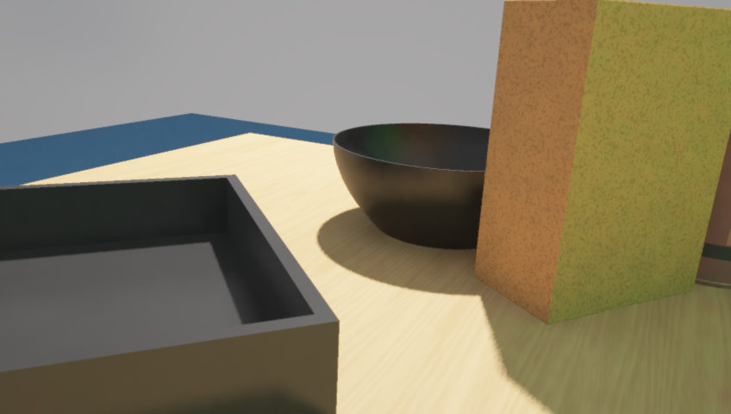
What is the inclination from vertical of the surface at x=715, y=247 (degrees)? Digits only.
0
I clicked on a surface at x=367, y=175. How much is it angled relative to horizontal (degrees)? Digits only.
76
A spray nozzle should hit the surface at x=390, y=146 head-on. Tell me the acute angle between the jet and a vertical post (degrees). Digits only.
71
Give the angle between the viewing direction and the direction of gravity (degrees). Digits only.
72
